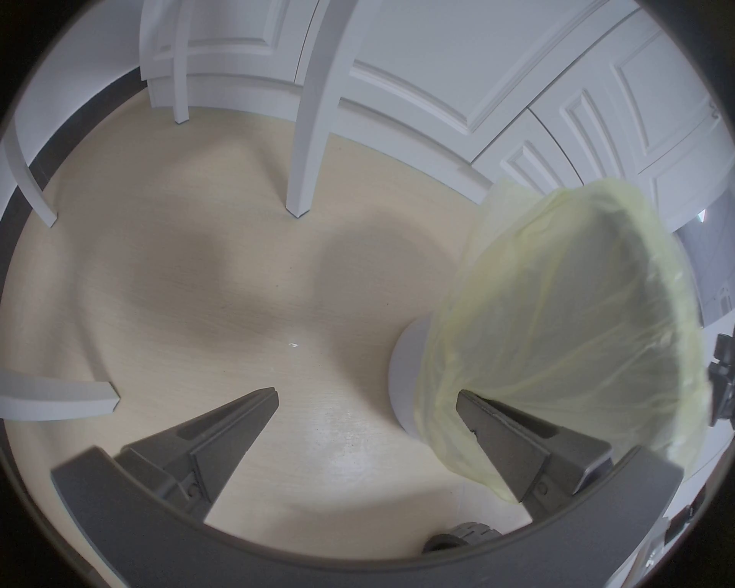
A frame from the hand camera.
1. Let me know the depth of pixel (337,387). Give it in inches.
8.1 inches
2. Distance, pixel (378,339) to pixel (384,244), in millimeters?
143 millimeters
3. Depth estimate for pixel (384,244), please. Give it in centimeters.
29.6 centimeters
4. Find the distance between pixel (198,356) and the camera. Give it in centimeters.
15.9 centimeters
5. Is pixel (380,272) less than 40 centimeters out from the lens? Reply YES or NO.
YES
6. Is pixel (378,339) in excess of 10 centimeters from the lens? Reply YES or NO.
YES
